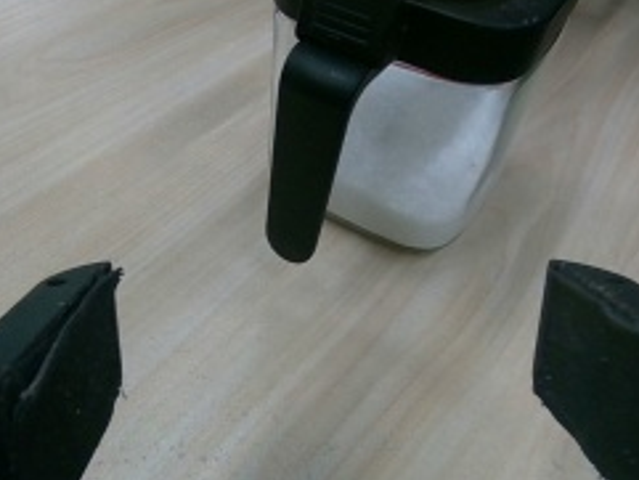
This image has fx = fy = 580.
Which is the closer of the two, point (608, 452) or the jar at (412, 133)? point (608, 452)
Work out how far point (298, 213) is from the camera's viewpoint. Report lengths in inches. 6.0 inches
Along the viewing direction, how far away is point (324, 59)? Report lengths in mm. 130 millimetres
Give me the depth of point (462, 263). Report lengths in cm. 19.5 centimetres
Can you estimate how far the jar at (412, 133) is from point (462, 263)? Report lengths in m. 0.054 metres
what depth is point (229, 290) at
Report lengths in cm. 17.8 centimetres
